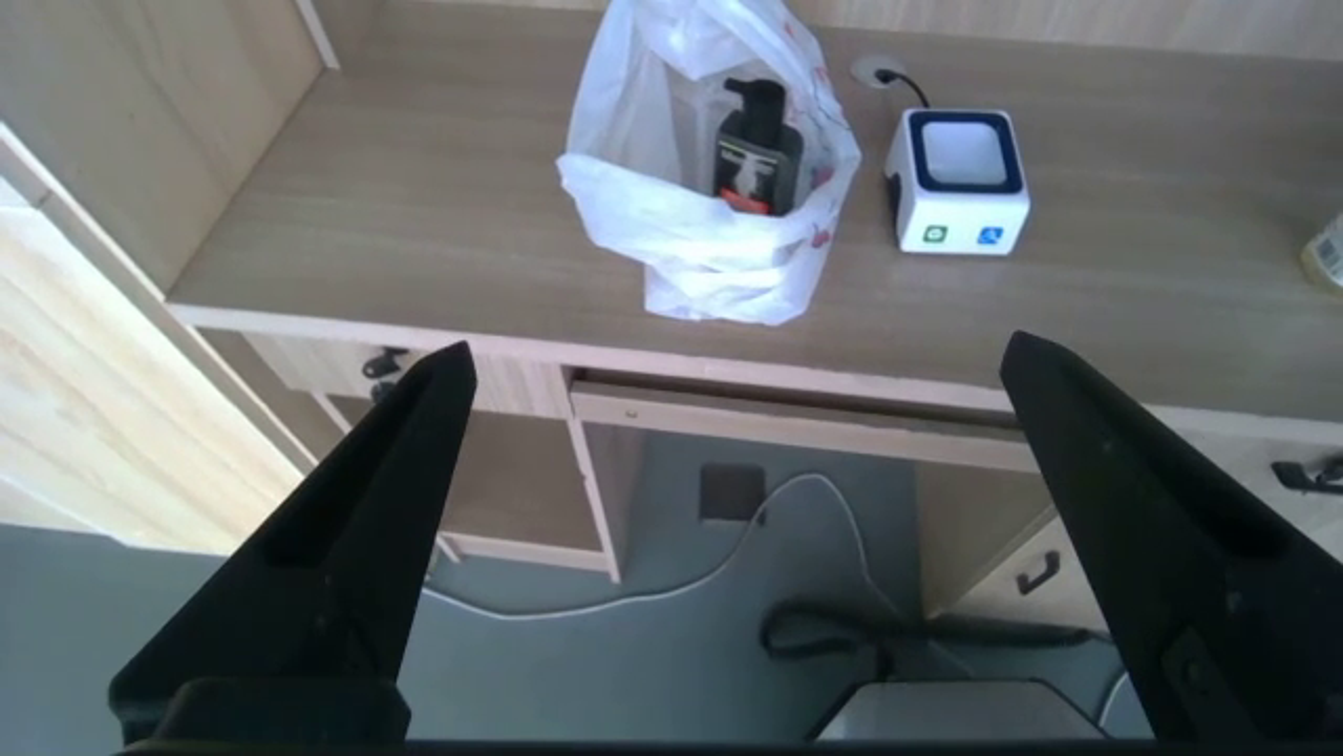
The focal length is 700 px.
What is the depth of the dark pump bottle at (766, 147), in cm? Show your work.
Physical size ≈ 6.2 cm
Opposite edges: (719, 140), (800, 152)
Size in pixels = √((800 − 719)² + (152 − 140)²) = 82 px
Distance from the camera = focal length × physical size ÷ size in pixels = 700 × 6.2 ÷ 82 = 52.9 cm
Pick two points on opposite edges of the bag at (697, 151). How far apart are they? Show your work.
Physical size ≈ 21.6 cm
Opposite edges: (573, 115), (843, 193)
Size in pixels = √((843 − 573)² + (193 − 115)²) = 281 px
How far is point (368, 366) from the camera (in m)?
0.584
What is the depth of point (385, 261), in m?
0.588
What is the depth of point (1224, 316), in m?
0.559
